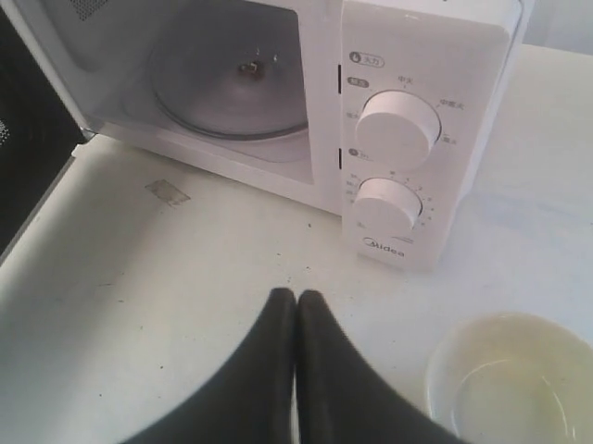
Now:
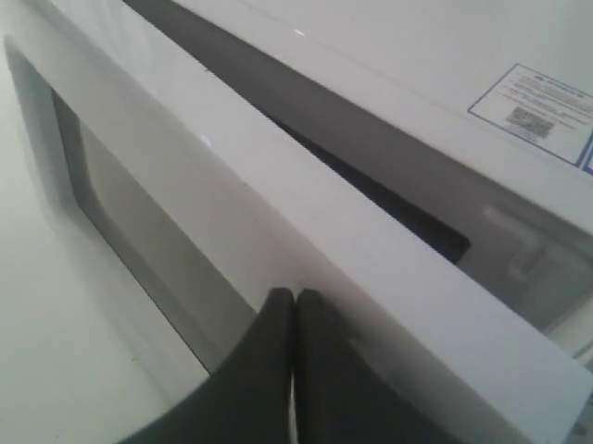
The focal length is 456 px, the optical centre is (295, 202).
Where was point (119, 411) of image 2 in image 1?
[165, 250]
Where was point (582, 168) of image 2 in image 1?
out of view
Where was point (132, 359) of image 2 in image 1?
[163, 220]
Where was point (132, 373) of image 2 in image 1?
[166, 227]
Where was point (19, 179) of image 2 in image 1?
hidden
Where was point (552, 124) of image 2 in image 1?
out of view
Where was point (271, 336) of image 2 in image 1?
on the gripper
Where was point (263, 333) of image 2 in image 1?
on the gripper
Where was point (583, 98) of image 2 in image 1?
out of view
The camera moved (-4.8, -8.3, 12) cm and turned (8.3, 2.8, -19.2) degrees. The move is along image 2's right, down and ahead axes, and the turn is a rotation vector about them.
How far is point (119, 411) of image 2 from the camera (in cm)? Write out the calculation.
In image 1: (165, 250)
Lens distortion: small
Corrected for the turn = (165, 250) rotated by (-8.3, -2.8, 19.2) degrees = (118, 267)
Shift in y = 267 - 411 = -144 px
Pixels from centre = 267 - 202 = 65 px
Depth = (focal length * move down - pixels from centre * move ahead) / shift = (456 * (-8.3) - 65 * 12) / (-144) = (-3784.8 - 780) / (-144) = -4564.8 / (-144) = 31.7 cm
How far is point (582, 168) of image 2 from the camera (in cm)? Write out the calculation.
In image 1: out of view, so can't triangulate
Depth by eye ~ 15.7 cm
